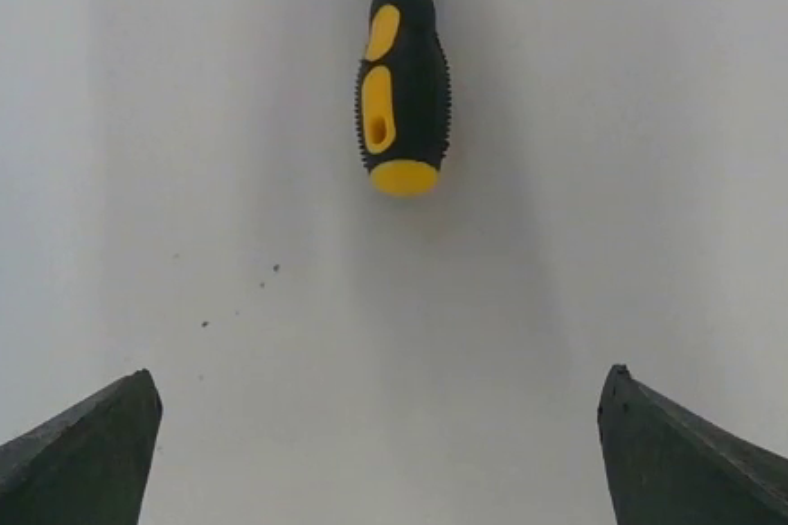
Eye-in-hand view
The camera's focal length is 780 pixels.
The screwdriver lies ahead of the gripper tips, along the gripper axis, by 122 millimeters.
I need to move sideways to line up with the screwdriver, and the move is 7 millimeters right.
